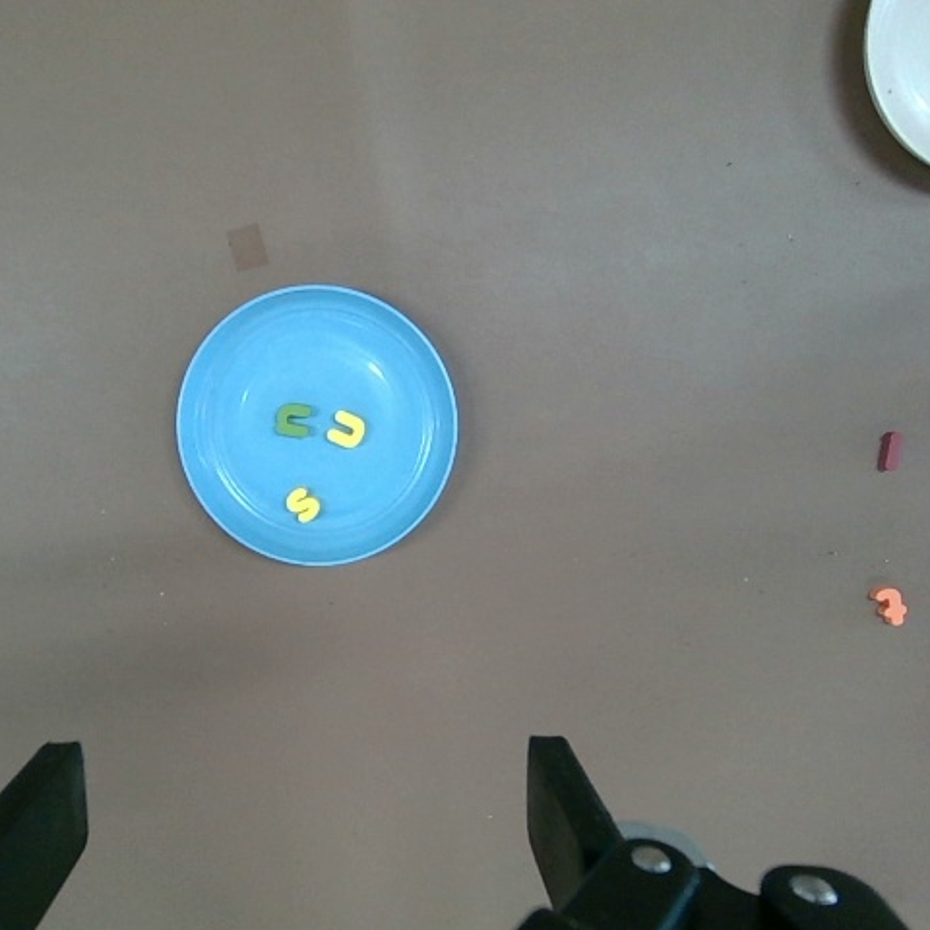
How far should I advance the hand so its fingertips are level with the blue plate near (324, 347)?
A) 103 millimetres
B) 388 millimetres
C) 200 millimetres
B) 388 millimetres

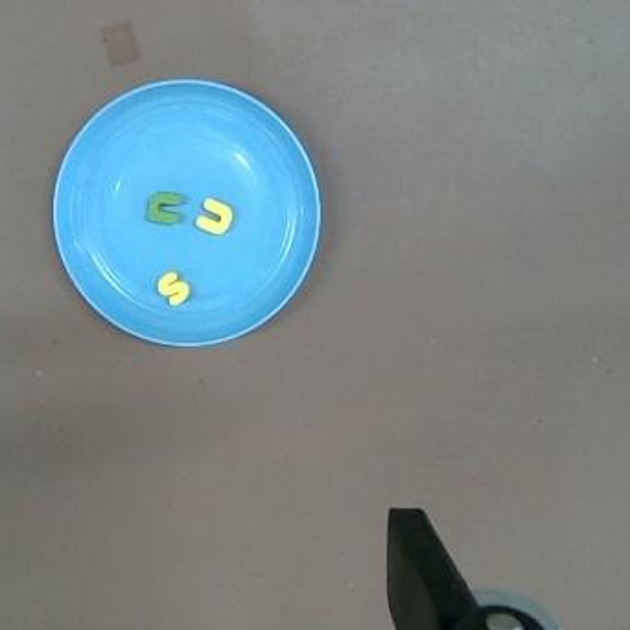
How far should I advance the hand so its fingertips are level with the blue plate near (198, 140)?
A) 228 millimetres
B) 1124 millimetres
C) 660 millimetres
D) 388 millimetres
D) 388 millimetres

